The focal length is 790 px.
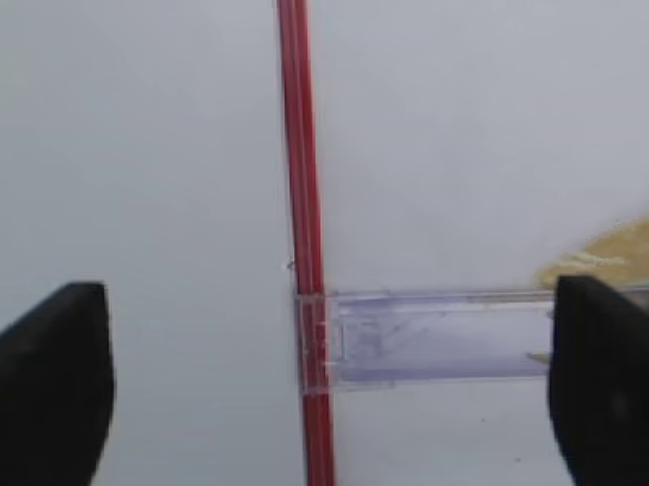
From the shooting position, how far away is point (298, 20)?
0.284 metres

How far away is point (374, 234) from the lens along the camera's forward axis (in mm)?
306

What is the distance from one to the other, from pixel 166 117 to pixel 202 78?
2.0 centimetres

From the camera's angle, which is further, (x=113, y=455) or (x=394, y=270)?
(x=113, y=455)

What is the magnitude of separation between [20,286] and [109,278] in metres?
0.036

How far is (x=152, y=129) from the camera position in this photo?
29.8 cm

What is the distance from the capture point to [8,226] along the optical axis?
0.311 meters

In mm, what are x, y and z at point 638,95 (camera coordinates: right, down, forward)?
(114, -54, 286)

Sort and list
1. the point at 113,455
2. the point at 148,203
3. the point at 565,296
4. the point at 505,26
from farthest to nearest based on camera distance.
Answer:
the point at 113,455 → the point at 148,203 → the point at 505,26 → the point at 565,296

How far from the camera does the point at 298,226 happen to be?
12.04 inches

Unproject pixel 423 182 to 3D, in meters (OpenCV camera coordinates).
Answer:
(0.037, -0.023, 0.299)

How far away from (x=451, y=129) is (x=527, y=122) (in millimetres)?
28

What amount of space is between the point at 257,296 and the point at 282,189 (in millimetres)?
44

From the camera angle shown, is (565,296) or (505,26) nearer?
(565,296)

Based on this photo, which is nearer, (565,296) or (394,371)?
(565,296)

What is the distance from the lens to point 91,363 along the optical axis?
0.373 feet

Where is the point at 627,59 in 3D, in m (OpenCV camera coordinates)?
(0.109, -0.066, 0.283)

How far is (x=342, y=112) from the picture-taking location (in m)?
0.293

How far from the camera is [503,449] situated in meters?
0.328

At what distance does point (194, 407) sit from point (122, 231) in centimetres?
7.7

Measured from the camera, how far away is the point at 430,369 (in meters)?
0.320

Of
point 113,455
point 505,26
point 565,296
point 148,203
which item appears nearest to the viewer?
point 565,296

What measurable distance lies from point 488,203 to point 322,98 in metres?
0.074
